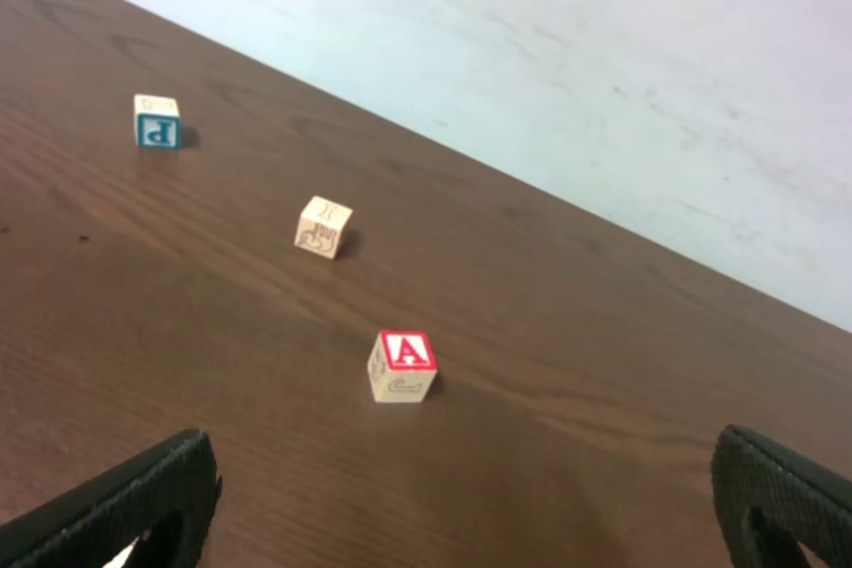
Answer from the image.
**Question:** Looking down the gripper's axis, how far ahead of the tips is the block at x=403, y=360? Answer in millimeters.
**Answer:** That'd be 171 mm.

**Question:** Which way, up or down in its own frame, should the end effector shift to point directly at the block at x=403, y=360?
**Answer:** Go down.

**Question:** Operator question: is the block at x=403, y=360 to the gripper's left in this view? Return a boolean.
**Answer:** True

